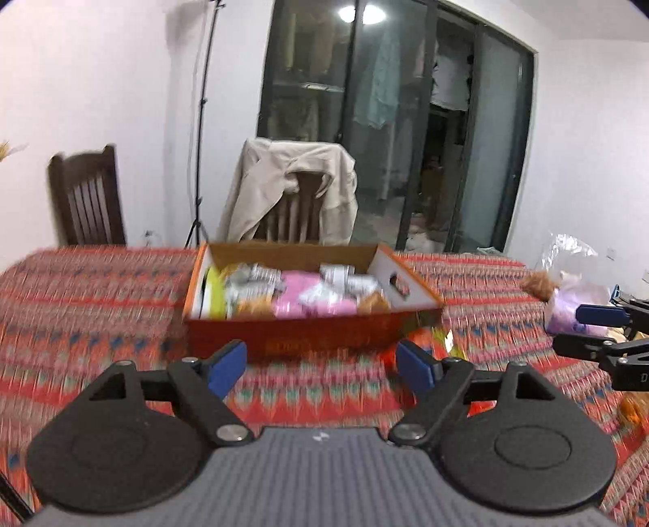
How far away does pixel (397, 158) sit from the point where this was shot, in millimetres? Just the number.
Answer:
2422
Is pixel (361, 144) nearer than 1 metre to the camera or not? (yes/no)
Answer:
No
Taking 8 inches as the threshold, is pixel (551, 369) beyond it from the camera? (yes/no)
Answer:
Yes
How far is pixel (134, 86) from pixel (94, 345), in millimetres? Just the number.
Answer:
1245
